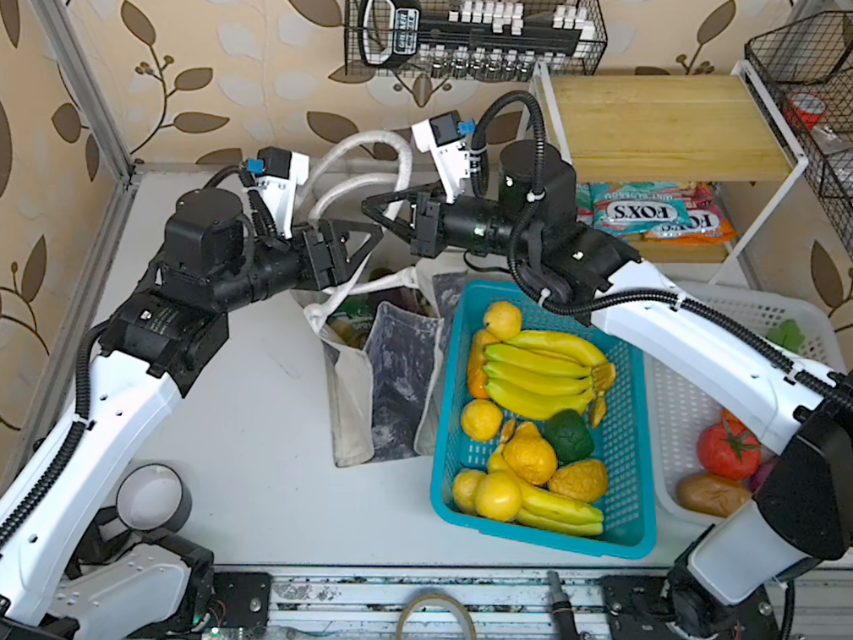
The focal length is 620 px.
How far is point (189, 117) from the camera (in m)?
1.17
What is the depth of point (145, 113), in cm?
117.3
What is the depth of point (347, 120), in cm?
118.2
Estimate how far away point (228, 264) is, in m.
0.55
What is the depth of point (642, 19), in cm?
101.6
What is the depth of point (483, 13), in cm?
83.5
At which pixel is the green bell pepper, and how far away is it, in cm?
(568, 430), 83.3 cm
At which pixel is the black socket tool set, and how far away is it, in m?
(481, 40), 0.849 m
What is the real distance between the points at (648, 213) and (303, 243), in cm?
53.6
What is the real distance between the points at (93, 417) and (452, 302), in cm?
52.8
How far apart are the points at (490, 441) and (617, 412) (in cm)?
17.9
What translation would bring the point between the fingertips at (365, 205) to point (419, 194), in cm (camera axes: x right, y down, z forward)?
5.8, -0.8, -5.3
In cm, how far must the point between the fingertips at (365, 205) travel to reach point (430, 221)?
10.3
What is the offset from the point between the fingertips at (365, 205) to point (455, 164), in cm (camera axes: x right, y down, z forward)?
9.5, -4.0, -5.5
